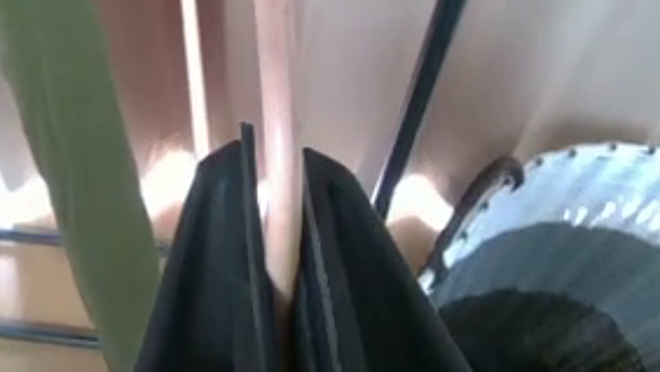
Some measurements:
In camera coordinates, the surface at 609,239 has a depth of 95.1 cm.
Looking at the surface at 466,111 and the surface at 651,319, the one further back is the surface at 466,111.
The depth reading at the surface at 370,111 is 114.1 cm.
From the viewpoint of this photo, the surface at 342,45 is 102.0 cm away.
